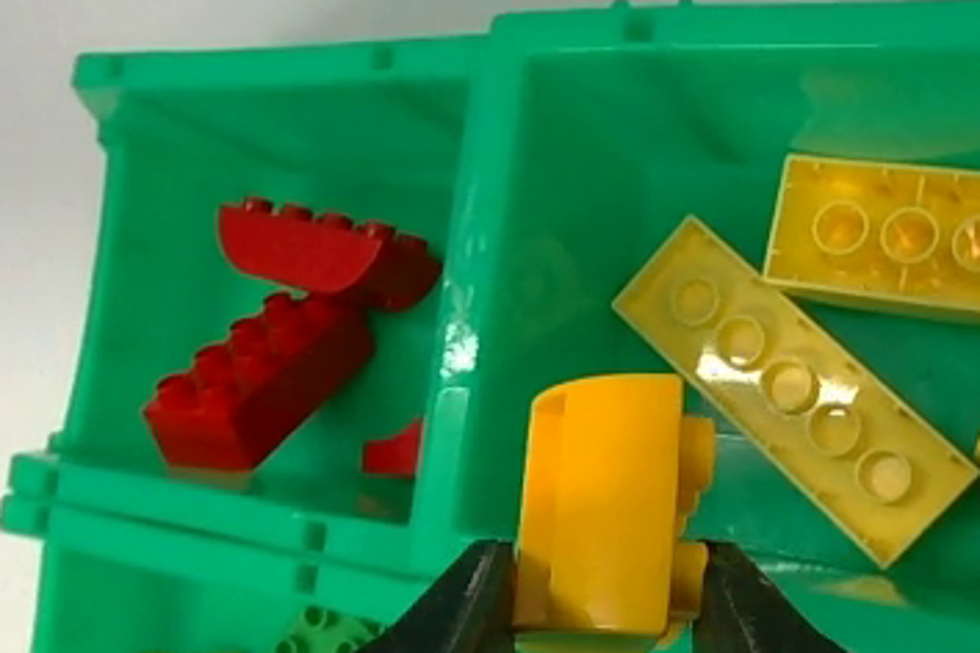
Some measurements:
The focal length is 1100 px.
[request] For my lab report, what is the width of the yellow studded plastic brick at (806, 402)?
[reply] 3.0 cm
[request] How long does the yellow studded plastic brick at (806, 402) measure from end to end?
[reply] 9.4 cm
